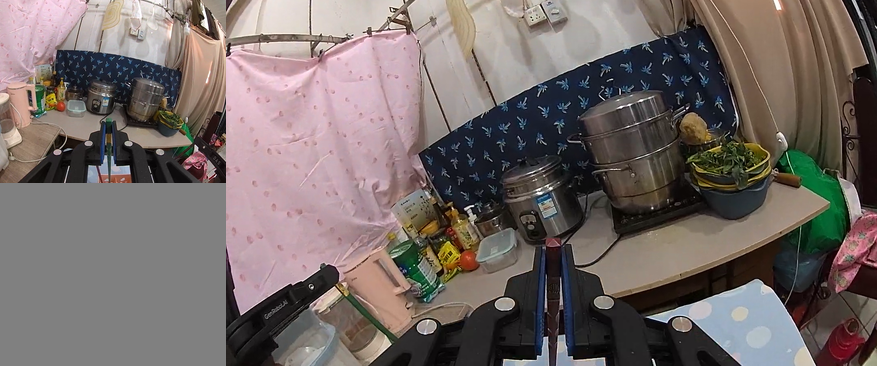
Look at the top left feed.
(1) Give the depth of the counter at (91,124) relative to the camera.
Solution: Roughly 27.1 in.
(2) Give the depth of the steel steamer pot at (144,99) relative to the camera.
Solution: Roughly 28.4 in.
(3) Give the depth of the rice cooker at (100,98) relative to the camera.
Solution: Roughly 30.8 in.
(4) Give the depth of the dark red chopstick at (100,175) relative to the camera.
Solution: Roughly 9.3 in.
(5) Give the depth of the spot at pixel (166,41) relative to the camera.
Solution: Roughly 41.7 in.
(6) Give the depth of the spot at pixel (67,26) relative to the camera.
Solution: Roughly 33.0 in.
